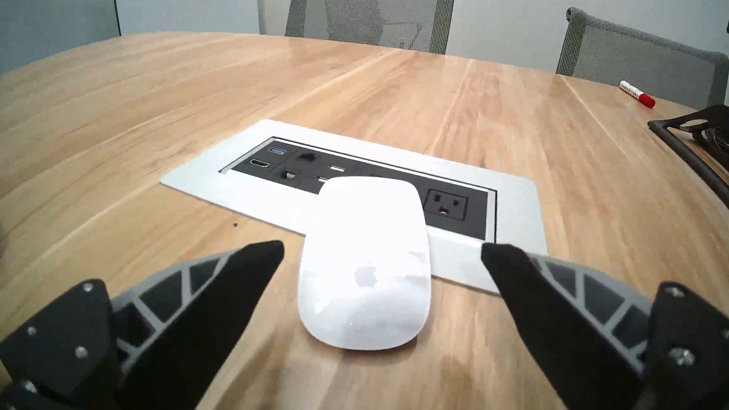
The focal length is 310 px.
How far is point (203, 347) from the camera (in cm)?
6.8
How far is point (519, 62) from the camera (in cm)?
215.4
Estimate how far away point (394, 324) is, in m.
0.115
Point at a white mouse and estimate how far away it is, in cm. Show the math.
Position in the image: (364, 278)
Endpoints: (301, 261), (429, 265)
Apparent size = √((429 − 301)² + (265 − 261)²) = 128 px
Real size ≈ 5.6 cm
Depth = focal length × real size ÷ apparent size = 310 × 5.6 ÷ 128 = 13.6 cm
